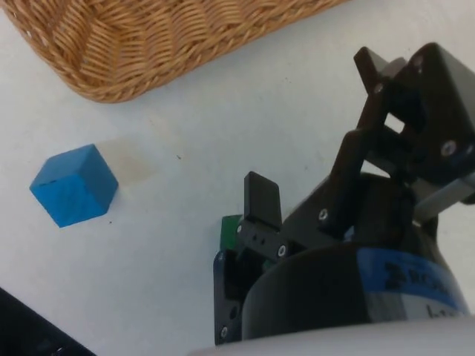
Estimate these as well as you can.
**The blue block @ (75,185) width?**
6.7 centimetres

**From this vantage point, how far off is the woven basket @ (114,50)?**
34.9 centimetres

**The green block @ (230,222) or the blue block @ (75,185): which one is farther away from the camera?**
The green block

